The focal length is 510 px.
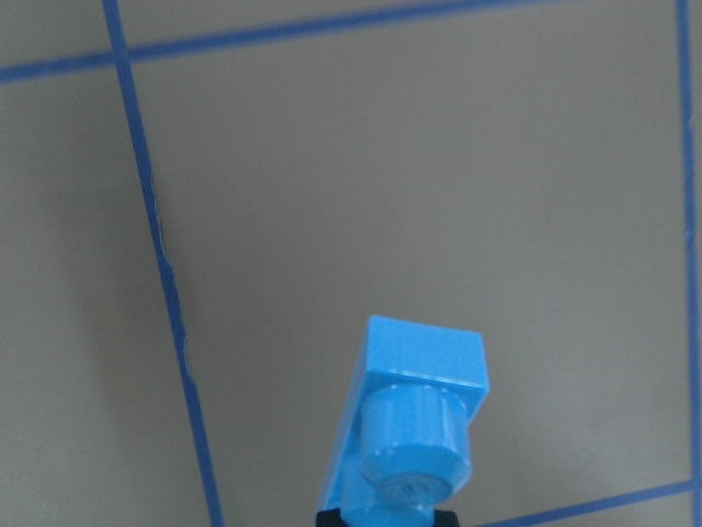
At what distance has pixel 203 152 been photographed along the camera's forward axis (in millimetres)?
361

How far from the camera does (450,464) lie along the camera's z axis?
0.14 meters

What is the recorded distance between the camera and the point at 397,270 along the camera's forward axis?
1.262 ft

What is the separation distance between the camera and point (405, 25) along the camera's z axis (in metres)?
0.36

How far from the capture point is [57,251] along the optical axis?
14.25 inches

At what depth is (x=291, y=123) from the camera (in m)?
0.36

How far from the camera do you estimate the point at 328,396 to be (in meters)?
0.40

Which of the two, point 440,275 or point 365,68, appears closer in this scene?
point 365,68

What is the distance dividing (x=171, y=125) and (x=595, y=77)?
30.8 cm

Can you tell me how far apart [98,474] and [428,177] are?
1.103 feet

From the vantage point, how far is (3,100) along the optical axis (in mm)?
345

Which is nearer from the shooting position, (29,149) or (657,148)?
(29,149)

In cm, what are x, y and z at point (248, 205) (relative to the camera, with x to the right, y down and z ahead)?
(-7.4, -4.4, 36.9)

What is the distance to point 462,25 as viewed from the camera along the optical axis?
36.2cm

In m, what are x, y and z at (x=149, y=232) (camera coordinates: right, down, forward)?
(-0.144, -0.025, 0.365)

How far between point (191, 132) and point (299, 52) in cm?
9.4

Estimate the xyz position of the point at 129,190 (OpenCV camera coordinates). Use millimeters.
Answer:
(-156, -54, 360)

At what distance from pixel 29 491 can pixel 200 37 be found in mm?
358

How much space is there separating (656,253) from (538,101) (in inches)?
6.01

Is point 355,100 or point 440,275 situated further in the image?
point 440,275

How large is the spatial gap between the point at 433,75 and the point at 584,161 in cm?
13.1
